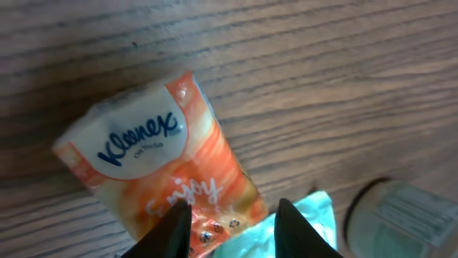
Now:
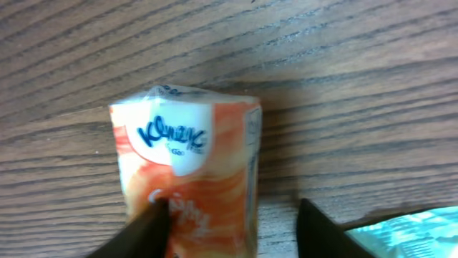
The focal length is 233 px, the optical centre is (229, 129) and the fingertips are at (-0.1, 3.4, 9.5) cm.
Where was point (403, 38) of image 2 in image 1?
[271, 93]
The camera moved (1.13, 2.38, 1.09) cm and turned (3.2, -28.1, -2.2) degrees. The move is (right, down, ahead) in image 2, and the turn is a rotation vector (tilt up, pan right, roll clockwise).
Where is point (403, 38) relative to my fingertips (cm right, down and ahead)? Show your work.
In image 1: (271, 93)
Lens distortion: small
Without the rotation = (271, 93) rotated by (-3.2, 28.1, 2.2) degrees = (414, 104)
Parallax in y = 104 - 38 = 66 px
Pixels from centre = 104 - 129 = -25 px
Depth = (focal length * move down - pixels from centre * move ahead) / parallax = (233 * 2.38 - (-25) * 1.09) / 66 = (554.54 - (-27.25)) / 66 = 581.79 / 66 = 8.8 cm
Right of the camera = (x - centre x) * depth / focal length = (403 - 229) * 8.8 / 233 = 6.6 cm
Down from the camera = (y - centre y) * depth / focal length = (38 - 129) * 8.8 / 233 = -3.4 cm
Offset = (right, down, depth) - fingertips = (6.6, -3.4, 8.8) - (-0.1, 3.4, 9.5) = (6.7, -6.8, -0.7) cm
Between the fingers? no
